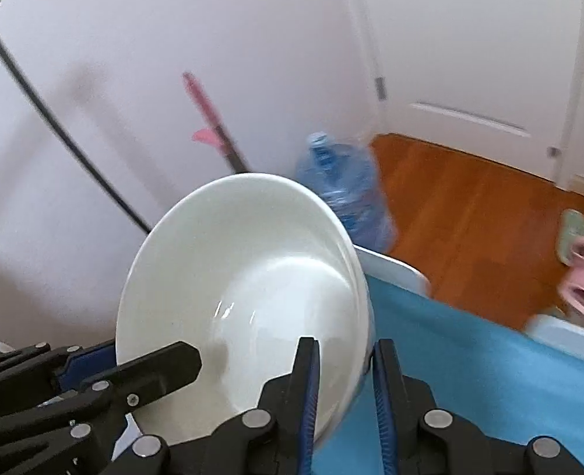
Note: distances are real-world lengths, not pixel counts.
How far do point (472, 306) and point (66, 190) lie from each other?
1125mm

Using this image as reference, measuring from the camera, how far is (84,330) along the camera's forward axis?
80.4 centimetres

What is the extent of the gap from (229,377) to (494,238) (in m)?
1.13

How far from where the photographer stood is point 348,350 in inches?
5.56

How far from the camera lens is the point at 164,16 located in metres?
0.67

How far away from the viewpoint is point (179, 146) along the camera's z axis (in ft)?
2.82

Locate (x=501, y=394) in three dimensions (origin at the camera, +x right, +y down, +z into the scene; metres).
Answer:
(0.159, 0.122, 0.222)

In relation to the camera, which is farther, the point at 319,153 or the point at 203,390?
the point at 319,153

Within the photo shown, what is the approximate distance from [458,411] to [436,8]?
44.18 inches

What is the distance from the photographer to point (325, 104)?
1196 millimetres

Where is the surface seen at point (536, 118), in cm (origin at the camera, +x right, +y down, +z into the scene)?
(80.2, -41.9, 94.7)

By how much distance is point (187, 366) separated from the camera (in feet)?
0.52

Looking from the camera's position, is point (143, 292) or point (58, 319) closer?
point (143, 292)

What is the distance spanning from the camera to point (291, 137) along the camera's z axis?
1145 millimetres

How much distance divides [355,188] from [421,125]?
2.169 ft

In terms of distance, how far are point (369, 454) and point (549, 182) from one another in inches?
50.76

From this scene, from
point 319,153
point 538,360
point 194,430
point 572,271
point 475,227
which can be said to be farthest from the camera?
point 475,227

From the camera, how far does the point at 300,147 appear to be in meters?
1.20

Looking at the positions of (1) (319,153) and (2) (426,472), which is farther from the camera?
(1) (319,153)

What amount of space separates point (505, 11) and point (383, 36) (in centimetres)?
46.5

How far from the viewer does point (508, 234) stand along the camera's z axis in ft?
3.41

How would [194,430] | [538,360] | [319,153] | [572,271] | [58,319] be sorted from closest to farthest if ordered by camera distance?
[194,430]
[538,360]
[572,271]
[58,319]
[319,153]

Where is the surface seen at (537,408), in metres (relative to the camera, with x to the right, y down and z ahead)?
(0.185, 0.131, 0.203)
